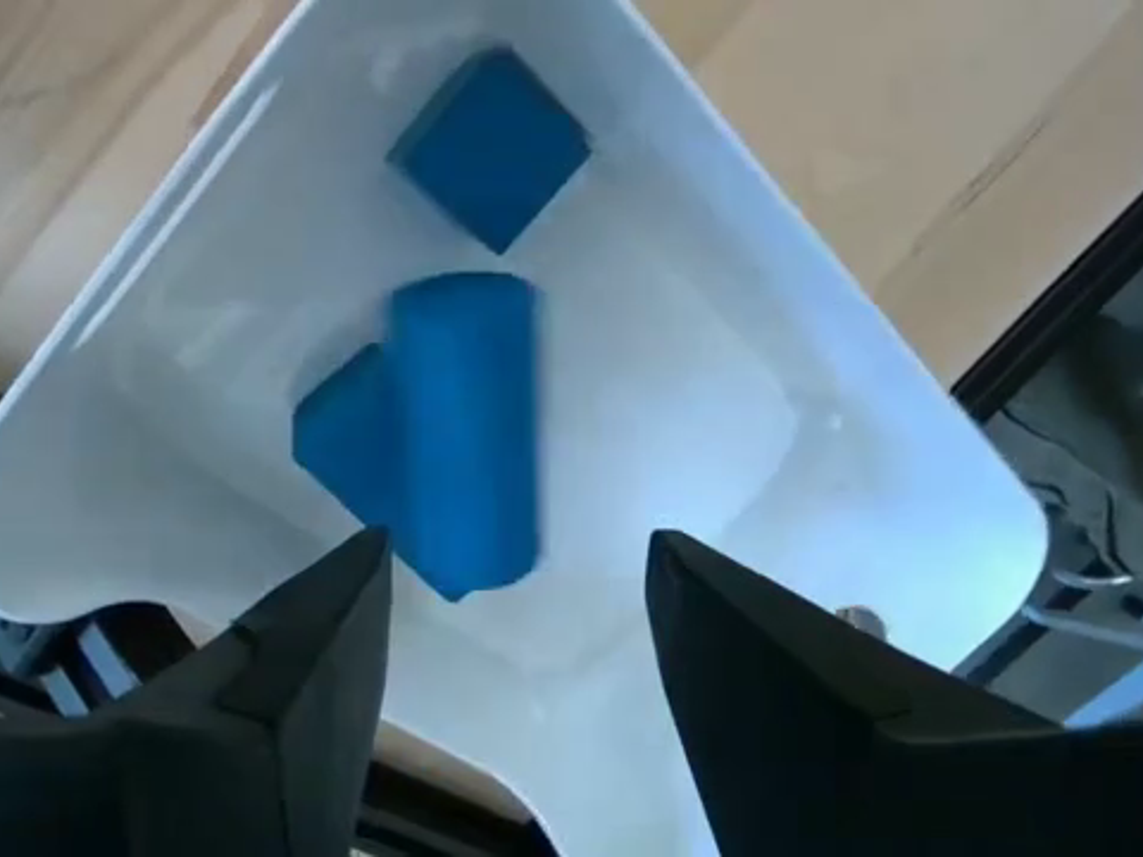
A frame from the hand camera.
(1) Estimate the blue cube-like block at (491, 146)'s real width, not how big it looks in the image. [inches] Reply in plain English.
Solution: The breadth of the blue cube-like block at (491, 146) is about 1.3 inches.
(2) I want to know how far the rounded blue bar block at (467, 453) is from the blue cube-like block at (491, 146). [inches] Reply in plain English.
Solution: Taking depth into account, the rounded blue bar block at (467, 453) and the blue cube-like block at (491, 146) are 2.7 inches apart.
